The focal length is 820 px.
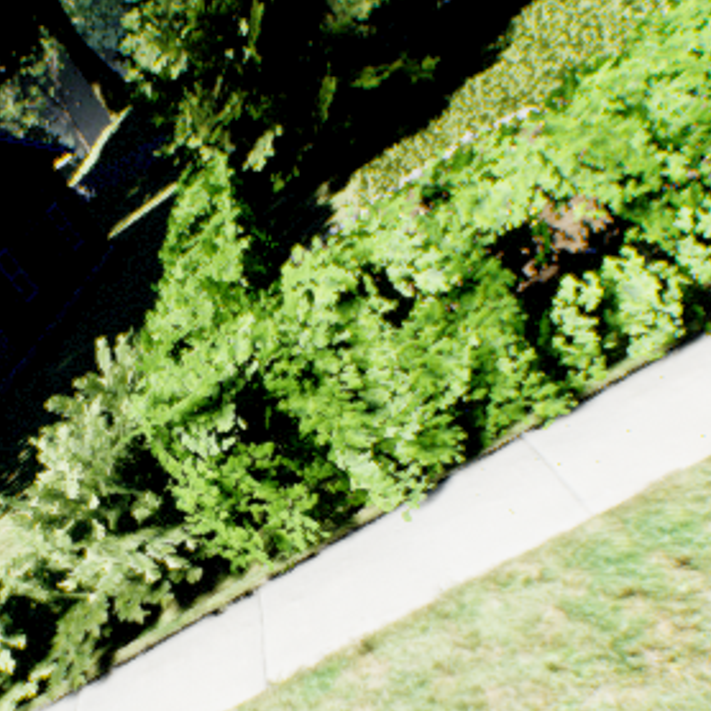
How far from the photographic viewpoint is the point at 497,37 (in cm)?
1957

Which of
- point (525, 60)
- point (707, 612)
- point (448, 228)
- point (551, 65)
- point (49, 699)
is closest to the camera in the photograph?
point (707, 612)

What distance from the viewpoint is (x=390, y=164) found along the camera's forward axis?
15515 mm

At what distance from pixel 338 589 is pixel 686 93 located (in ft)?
12.9

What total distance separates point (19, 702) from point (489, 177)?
18.8ft

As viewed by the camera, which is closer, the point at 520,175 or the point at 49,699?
the point at 520,175

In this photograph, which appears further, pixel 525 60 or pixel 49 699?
pixel 525 60

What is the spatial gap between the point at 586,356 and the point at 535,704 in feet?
8.81

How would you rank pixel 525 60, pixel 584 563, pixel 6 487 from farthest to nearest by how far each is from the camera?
pixel 525 60 → pixel 6 487 → pixel 584 563

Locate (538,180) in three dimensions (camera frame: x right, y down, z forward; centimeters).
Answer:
(105, -101, 555)

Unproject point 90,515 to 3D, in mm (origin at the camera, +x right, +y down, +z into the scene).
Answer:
(-2278, 1379, 6636)

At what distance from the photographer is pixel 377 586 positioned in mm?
5383

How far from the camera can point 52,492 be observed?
21.2ft

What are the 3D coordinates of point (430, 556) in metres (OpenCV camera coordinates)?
(0.47, 1.34, 5.38)

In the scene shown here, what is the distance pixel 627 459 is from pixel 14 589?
5.08 m

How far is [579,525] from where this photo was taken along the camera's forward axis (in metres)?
4.95

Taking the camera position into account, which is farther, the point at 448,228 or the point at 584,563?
the point at 448,228

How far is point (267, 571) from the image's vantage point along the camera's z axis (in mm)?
6207

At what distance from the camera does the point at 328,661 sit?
4.97 metres

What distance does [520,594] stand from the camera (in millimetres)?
4683

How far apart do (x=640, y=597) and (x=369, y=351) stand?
7.57 ft

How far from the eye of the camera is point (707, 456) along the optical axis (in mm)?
4939

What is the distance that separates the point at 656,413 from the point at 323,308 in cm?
216
